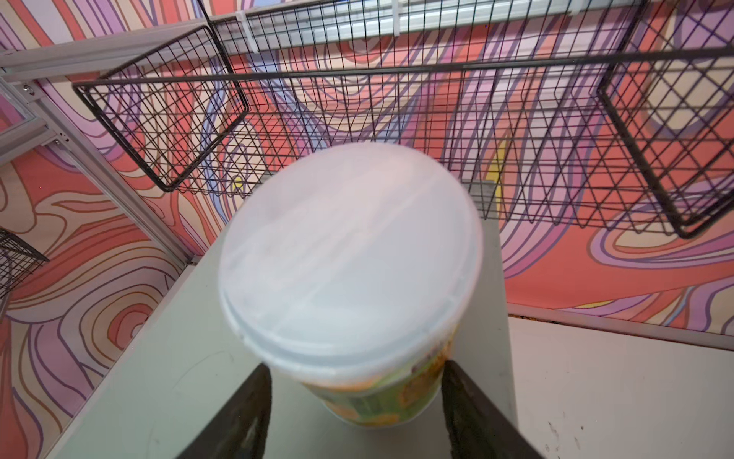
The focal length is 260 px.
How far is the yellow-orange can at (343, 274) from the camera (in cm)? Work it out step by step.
Actual size ≈ 7.2 cm
Opposite edges: (289, 376), (410, 148)
Size in the image = √((410 − 289)² + (376 − 148)²) = 258 px
Depth = focal length × actual size / size in the image = 260 × 7.2 / 258 = 7.3 cm
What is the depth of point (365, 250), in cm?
6.9
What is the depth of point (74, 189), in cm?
51.3
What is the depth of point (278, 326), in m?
0.062
